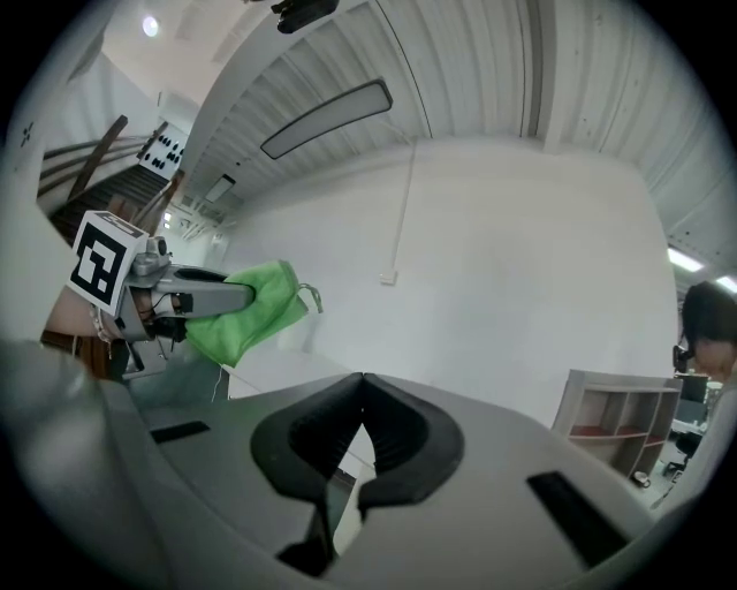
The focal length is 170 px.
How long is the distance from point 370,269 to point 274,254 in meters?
1.132

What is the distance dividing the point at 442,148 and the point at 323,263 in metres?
1.297

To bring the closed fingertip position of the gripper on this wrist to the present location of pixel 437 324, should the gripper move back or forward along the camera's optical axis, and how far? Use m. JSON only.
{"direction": "forward", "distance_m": 0.721}

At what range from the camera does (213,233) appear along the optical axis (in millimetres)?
3227

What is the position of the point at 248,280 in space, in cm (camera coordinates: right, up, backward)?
(-13.3, 1.1, -17.7)

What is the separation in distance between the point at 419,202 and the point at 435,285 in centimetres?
56.8

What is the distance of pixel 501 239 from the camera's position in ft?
2.507

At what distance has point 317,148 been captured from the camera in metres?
1.478

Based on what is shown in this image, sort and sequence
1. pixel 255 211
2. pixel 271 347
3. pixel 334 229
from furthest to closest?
1. pixel 255 211
2. pixel 334 229
3. pixel 271 347

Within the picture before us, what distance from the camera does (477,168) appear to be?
0.899 meters

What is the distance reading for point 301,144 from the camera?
1.082 m

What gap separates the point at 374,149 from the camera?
54.82 inches

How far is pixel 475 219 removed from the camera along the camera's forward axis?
2.792 feet

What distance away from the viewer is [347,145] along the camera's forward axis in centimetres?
141.2

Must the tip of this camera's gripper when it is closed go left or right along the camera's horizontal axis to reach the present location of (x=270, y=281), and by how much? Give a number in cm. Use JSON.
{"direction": "left", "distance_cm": 10.0}

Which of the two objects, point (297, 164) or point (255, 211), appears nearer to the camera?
point (297, 164)

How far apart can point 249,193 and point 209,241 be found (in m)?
1.992

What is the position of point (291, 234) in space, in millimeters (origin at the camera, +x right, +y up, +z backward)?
(-713, 540, -1586)

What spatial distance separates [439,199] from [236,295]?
45.82 inches

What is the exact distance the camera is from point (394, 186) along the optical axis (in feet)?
3.817

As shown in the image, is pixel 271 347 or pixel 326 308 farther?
pixel 326 308

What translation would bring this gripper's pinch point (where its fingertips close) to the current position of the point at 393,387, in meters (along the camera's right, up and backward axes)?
(0.022, 0.000, 0.021)

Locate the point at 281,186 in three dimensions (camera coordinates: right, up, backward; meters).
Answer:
(-1.149, 1.429, -2.061)

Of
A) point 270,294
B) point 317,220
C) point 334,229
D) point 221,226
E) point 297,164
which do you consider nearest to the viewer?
point 270,294

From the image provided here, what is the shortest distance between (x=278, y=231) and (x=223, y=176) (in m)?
1.162

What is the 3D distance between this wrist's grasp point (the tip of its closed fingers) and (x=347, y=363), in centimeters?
97.1

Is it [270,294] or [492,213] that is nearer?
[270,294]
